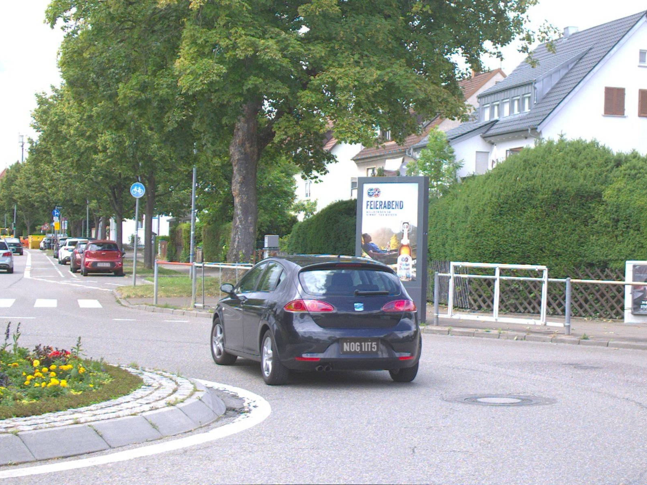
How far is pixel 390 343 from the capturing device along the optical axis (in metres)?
14.6

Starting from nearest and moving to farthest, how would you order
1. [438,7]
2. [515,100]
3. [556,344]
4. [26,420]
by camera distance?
1. [26,420]
2. [556,344]
3. [438,7]
4. [515,100]

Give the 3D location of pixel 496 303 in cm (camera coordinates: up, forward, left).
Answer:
(-118, 2705, -337)

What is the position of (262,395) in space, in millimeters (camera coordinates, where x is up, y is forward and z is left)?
(-1603, 14595, 646)

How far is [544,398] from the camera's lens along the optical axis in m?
14.7

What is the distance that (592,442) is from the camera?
11.3 meters

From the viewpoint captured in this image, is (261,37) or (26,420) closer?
(26,420)

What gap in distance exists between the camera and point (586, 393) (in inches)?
600

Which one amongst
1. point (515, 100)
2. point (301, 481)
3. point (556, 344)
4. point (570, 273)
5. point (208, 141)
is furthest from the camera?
point (515, 100)

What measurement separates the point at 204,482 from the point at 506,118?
61566 millimetres

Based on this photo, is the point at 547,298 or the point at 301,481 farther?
the point at 547,298

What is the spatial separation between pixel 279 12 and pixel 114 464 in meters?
26.2

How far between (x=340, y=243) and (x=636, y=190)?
15888 millimetres

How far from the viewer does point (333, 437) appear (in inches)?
444

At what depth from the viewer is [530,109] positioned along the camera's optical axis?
6676 centimetres

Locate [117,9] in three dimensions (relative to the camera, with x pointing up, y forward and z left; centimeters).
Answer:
(564, 3373, 501)

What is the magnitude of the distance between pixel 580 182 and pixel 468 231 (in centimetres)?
272

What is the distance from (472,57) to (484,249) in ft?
46.2

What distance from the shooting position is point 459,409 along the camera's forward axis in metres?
13.5

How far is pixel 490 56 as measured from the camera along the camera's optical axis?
38.5 metres

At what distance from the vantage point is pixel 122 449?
33.6 feet

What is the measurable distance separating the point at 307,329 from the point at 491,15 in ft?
78.3

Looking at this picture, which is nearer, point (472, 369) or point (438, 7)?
point (472, 369)
